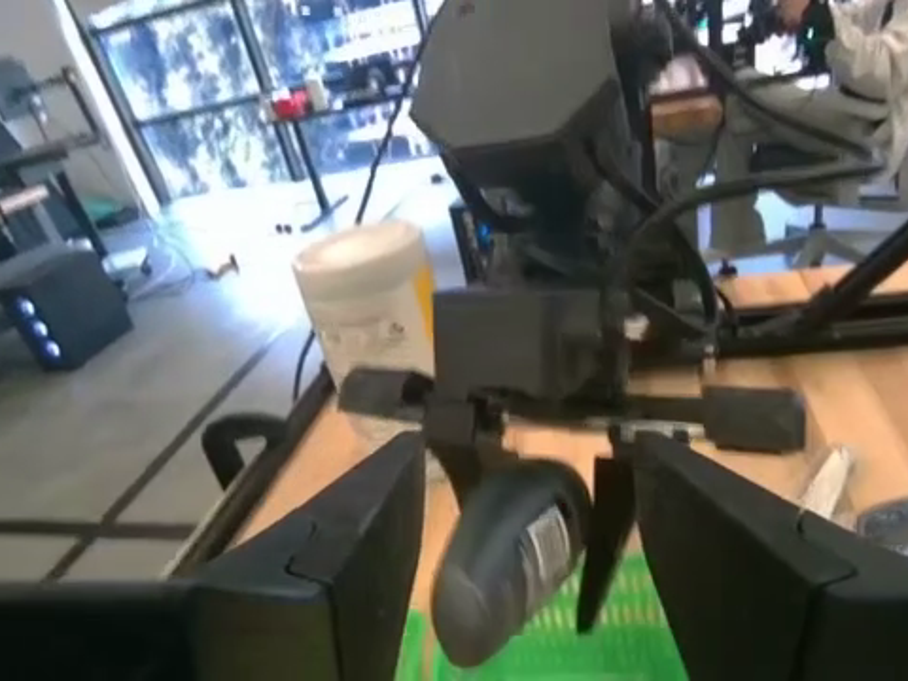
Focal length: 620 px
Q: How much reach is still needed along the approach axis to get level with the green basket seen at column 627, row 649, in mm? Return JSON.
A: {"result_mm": 184}
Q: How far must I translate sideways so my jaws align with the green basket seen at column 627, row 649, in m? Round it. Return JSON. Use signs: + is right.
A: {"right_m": 0.08}
